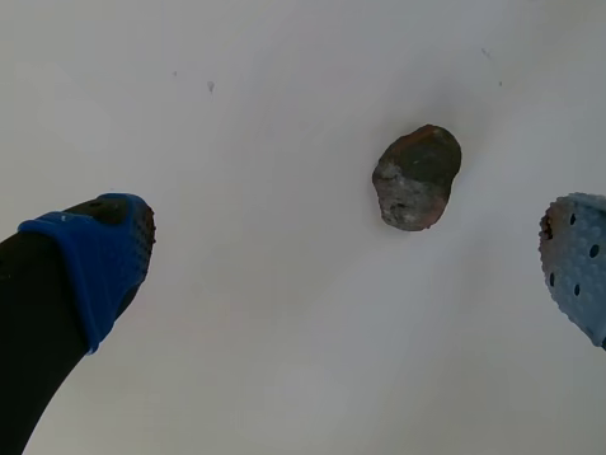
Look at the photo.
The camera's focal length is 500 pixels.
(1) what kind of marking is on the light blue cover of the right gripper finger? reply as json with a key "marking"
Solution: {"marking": "dark holes or spots"}
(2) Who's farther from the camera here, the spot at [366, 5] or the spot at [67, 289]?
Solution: the spot at [366, 5]
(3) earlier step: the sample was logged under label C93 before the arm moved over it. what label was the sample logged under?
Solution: label C93
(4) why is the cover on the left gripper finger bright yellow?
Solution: it isn't yellow, the cover on the left finger is blue.
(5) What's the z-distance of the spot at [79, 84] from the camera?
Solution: roughly 135mm
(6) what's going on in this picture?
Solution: a dark, rough, rock-like lump sits on a plain whitish surface between two gripper fingers with blue covers.
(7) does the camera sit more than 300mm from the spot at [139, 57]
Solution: no
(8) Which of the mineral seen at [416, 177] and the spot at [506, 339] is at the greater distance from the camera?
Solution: the spot at [506, 339]
